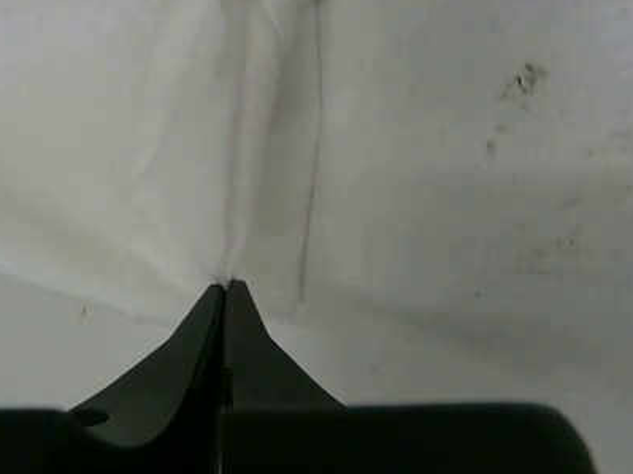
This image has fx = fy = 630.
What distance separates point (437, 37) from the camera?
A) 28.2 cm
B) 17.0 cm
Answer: B
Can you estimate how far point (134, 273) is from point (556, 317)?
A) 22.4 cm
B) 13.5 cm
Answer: B
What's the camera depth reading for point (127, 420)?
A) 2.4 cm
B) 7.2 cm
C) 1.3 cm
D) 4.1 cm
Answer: B
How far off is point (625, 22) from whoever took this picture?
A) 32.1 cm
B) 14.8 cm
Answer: B
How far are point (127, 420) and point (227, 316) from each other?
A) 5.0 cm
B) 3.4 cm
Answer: A
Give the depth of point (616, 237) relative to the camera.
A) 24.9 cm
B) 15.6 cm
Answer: B
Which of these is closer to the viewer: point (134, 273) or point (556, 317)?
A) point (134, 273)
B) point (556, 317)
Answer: B
